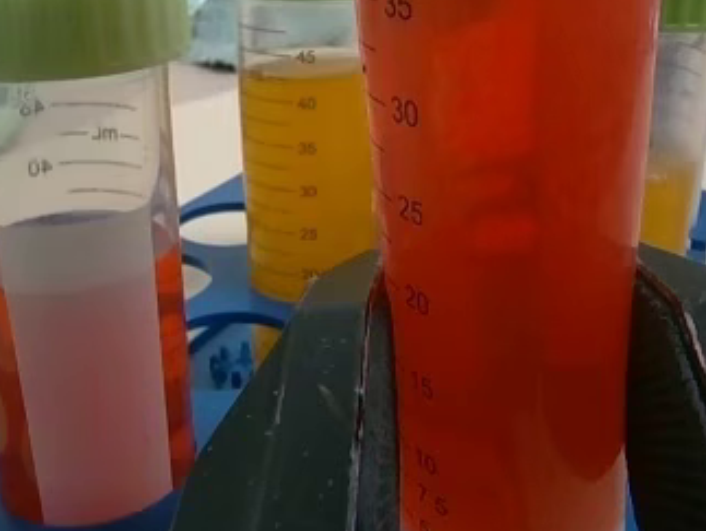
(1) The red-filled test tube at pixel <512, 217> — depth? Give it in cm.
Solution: 8 centimetres
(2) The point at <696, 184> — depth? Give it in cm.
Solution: 16 centimetres
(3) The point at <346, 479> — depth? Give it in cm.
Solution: 6 centimetres
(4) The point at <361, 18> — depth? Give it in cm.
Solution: 8 centimetres
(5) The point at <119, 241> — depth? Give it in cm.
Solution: 11 centimetres
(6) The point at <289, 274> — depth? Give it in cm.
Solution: 18 centimetres
